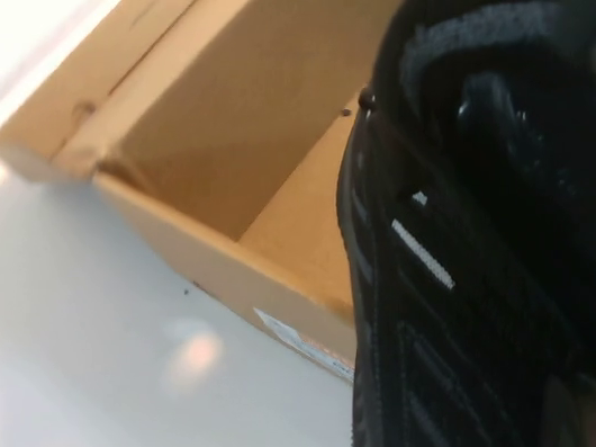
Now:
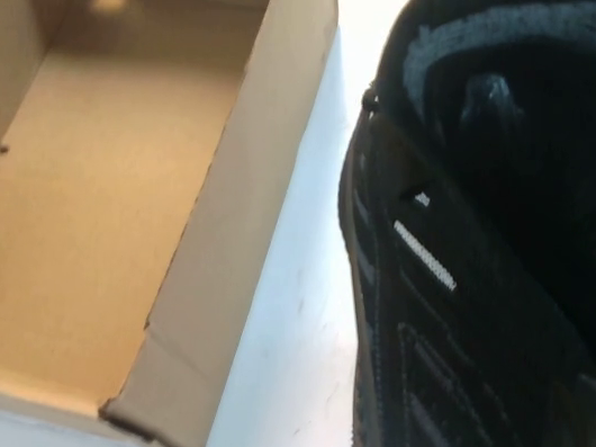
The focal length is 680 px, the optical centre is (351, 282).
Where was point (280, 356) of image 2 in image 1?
hidden
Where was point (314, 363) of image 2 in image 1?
out of view
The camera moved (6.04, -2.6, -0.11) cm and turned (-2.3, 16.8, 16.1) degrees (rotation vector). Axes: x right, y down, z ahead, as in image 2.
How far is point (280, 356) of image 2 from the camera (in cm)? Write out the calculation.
In image 1: hidden, so can't triangulate
Estimated depth ≈ 39.1 cm
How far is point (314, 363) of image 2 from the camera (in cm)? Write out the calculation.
In image 1: out of view, so can't triangulate
Estimated depth ≈ 38.8 cm
